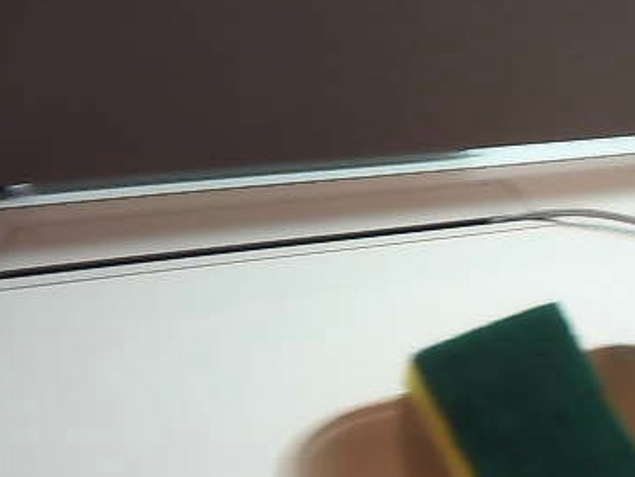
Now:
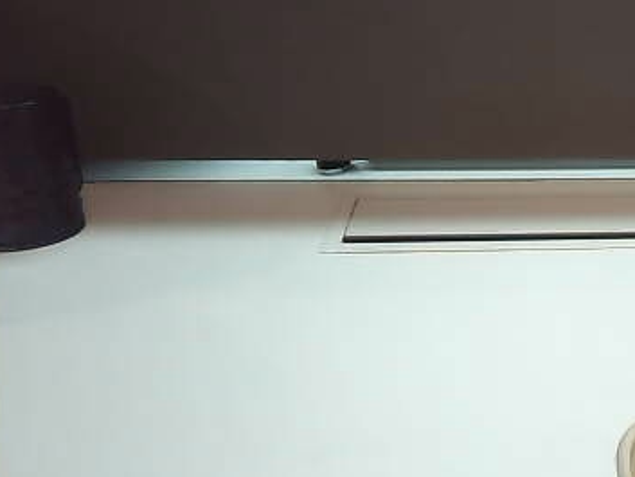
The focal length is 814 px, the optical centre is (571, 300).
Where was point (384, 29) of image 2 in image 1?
[20, 38]
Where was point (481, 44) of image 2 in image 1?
[141, 48]
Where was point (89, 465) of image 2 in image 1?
out of view
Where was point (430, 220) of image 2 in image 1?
[105, 244]
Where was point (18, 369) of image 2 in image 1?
out of view
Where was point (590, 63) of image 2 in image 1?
[272, 63]
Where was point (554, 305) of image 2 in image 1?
[248, 320]
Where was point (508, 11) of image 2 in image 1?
[167, 12]
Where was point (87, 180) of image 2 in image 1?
out of view
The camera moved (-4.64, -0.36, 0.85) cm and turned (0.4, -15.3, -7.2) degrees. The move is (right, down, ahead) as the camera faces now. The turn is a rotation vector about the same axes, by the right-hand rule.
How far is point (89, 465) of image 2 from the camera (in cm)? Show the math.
Same point in image 1: out of view, so can't triangulate
Estimated depth ≈ 36.4 cm
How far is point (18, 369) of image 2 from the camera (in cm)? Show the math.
Same point in image 1: out of view, so can't triangulate
Estimated depth ≈ 43.0 cm
